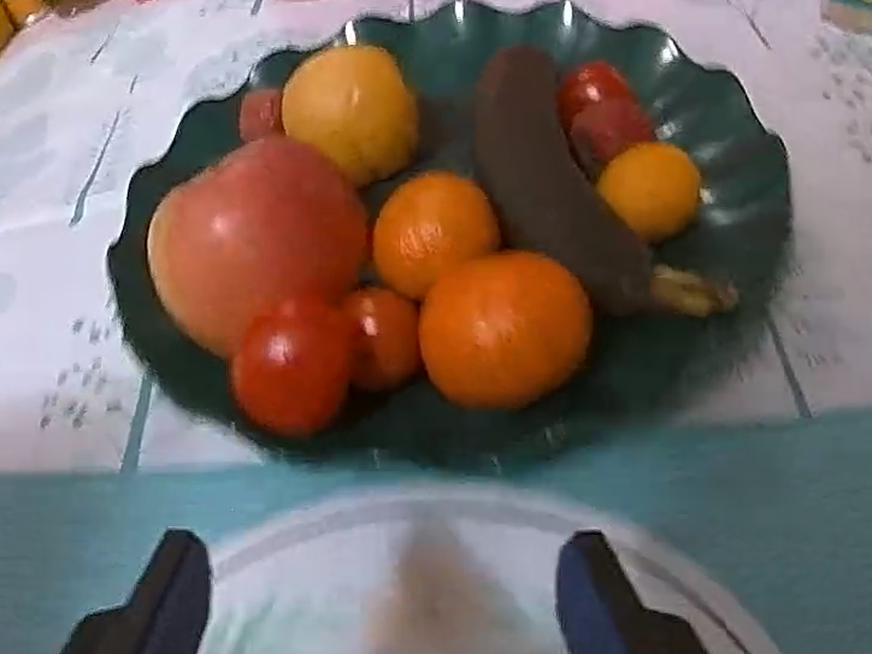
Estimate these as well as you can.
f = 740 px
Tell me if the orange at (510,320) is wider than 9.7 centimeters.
no

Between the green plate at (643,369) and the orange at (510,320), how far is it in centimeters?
4.1

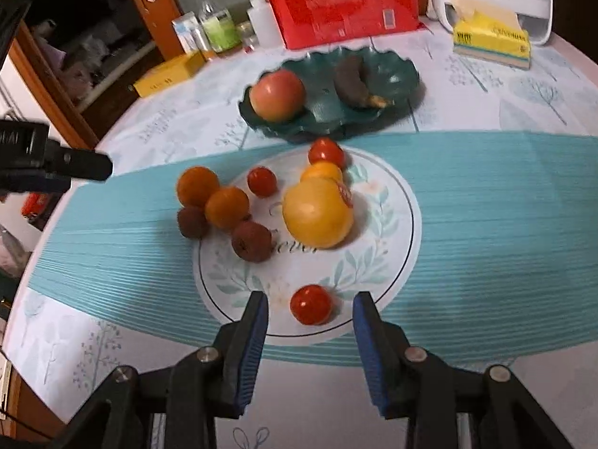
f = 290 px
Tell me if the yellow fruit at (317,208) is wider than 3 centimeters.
yes

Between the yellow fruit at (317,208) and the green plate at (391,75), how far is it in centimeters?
26.3

